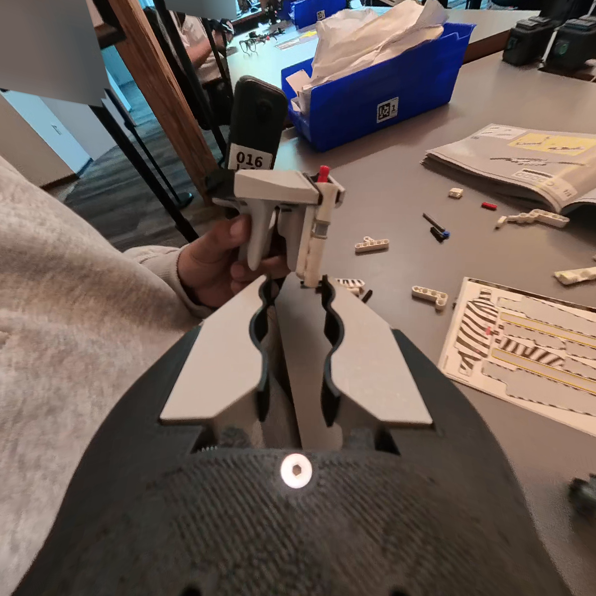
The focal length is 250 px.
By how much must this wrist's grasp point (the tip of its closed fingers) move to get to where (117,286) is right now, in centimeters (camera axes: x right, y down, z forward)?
(-13.6, 0.6, 3.5)

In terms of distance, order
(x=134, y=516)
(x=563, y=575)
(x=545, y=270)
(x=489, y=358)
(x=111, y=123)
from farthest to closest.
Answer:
(x=111, y=123)
(x=545, y=270)
(x=489, y=358)
(x=563, y=575)
(x=134, y=516)

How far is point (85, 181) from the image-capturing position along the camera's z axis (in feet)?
10.23

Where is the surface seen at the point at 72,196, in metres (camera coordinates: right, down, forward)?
(-2.609, -1.178, 2.897)

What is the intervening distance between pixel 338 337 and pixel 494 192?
342 millimetres

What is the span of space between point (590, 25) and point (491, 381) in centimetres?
63.6

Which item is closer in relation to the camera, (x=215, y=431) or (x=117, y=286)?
(x=215, y=431)

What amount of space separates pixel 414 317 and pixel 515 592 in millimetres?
219

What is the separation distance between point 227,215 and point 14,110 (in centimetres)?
419.3

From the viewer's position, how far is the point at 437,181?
13.79 inches

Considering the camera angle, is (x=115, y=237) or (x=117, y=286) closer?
(x=117, y=286)

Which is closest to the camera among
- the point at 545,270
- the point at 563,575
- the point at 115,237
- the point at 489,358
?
the point at 563,575

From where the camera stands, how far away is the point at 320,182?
0.12m

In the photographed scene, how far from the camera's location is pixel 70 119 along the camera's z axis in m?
3.29

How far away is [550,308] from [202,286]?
0.30 meters

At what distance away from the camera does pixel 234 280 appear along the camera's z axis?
0.22 metres

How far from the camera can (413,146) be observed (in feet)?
1.37

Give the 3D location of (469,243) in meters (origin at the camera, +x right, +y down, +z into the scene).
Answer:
(0.188, -0.060, 0.275)

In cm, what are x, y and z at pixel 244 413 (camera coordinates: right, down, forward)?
(-1.5, 3.2, 6.9)

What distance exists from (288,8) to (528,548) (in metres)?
2.82

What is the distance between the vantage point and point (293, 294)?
292 mm

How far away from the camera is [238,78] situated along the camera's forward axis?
946mm

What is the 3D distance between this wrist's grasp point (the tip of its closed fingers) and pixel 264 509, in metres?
0.12

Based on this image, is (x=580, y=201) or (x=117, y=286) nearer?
(x=117, y=286)

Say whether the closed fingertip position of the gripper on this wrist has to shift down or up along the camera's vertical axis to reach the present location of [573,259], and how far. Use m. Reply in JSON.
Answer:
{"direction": "up", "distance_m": 0.022}

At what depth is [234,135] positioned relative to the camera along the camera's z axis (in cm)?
21.9

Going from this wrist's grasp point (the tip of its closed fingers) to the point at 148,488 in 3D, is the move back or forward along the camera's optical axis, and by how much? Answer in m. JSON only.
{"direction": "back", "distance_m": 0.105}
